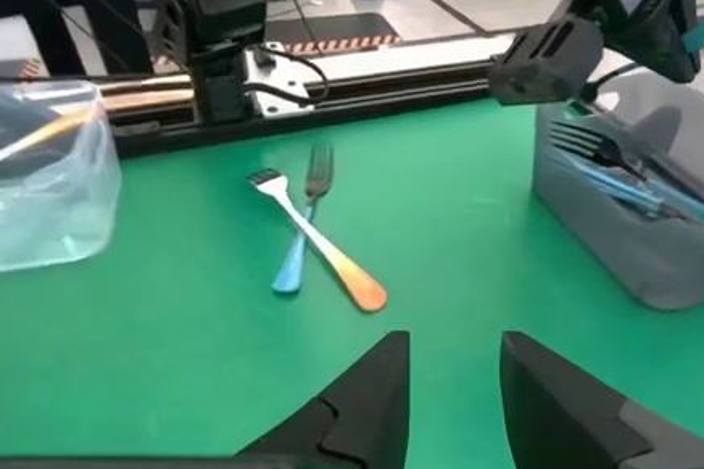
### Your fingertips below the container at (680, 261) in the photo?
Yes.

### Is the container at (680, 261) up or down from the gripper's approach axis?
Down.

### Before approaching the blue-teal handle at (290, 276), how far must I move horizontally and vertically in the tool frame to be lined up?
3.8 inches to the left; 3.4 inches down.

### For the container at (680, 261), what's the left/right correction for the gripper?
6.6 inches to the right.

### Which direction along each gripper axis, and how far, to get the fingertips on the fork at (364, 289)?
1.6 inches to the left; 3.6 inches down; 9.8 inches forward.

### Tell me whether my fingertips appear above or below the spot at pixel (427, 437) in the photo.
Above.

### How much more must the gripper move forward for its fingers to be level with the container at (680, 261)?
Approximately 8.8 inches.

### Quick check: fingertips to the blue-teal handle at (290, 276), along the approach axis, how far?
Approximately 10.2 inches.

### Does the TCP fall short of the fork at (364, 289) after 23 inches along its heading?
No.

